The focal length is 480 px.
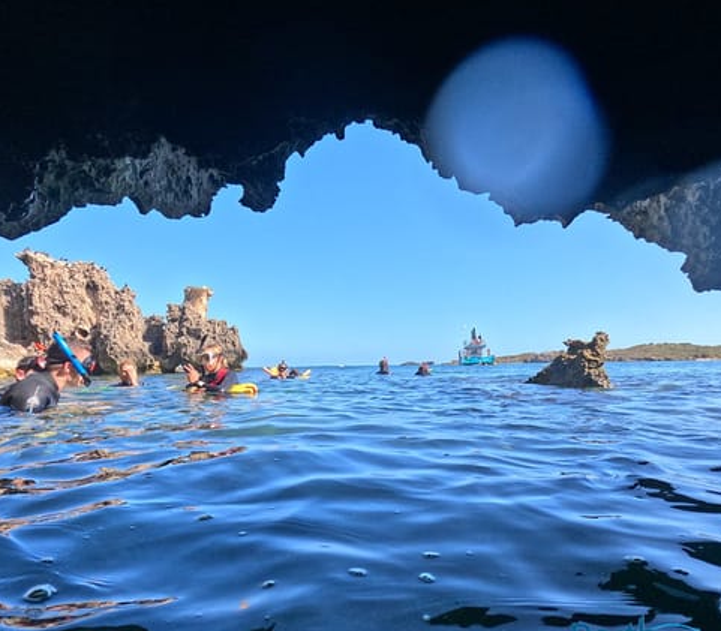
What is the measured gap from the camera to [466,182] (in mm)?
8272

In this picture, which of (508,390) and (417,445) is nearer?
(417,445)

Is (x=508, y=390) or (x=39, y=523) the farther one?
(x=508, y=390)

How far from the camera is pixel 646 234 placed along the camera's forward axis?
8.42m

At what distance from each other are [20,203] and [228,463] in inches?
207

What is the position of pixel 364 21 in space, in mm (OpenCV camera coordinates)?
(39, -3138, 5308)

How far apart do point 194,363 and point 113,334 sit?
24.1ft

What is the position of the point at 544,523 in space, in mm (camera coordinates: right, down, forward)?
(1234, 1405, 3240)

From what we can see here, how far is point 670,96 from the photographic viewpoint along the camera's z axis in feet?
18.9

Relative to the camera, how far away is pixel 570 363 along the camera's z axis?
18668 millimetres

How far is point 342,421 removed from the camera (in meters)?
8.20

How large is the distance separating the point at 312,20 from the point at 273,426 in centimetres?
554

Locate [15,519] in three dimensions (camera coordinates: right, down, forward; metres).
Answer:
(-2.41, 1.43, 3.25)

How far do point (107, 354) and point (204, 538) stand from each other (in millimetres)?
43734

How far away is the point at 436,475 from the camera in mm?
4541

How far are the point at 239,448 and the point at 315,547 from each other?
3.13m

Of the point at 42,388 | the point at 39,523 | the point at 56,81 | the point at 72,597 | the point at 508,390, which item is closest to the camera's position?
the point at 72,597

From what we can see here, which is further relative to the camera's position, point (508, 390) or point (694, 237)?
point (508, 390)

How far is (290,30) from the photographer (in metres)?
5.45

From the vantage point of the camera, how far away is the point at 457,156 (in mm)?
7742

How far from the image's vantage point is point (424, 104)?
268 inches

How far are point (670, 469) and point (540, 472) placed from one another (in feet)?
4.40

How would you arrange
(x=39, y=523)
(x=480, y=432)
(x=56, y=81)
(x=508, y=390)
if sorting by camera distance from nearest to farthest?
(x=39, y=523) < (x=56, y=81) < (x=480, y=432) < (x=508, y=390)
